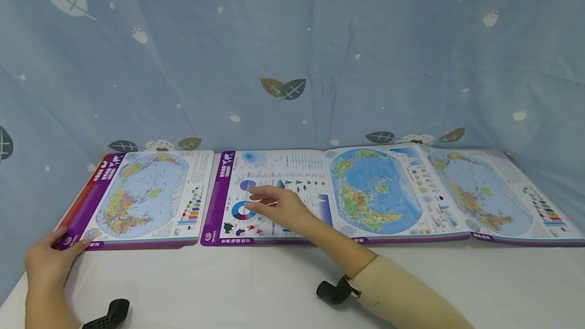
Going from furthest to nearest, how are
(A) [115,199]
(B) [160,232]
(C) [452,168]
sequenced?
1. (C) [452,168]
2. (A) [115,199]
3. (B) [160,232]

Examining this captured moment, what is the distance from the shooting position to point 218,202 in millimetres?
550

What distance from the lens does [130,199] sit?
54.8 centimetres

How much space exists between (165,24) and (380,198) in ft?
1.733

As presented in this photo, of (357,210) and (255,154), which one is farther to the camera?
(255,154)

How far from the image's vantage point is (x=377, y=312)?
359mm

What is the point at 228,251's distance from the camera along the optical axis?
18.44 inches

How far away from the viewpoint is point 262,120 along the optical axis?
1.966 feet

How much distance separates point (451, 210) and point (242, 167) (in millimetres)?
439

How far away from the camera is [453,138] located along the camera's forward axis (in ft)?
2.176

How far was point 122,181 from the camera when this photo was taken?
58.4 cm

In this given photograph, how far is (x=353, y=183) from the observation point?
1.932 ft

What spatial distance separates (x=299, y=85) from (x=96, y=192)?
0.503 metres

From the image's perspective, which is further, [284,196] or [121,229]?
[121,229]

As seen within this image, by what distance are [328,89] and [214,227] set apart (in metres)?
0.374

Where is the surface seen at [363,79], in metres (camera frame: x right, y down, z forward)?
(0.137, -0.184, 0.534)

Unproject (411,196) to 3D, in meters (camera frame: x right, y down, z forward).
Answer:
(0.238, 0.073, 0.557)

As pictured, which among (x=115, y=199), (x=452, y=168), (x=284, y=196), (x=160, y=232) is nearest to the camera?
(x=284, y=196)

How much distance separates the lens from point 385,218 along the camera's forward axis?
1.706 feet

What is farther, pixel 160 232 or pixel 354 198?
pixel 354 198

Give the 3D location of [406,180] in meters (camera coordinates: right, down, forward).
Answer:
(0.243, 0.037, 0.594)

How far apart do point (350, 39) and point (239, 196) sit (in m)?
0.390

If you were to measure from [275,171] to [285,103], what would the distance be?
0.170m
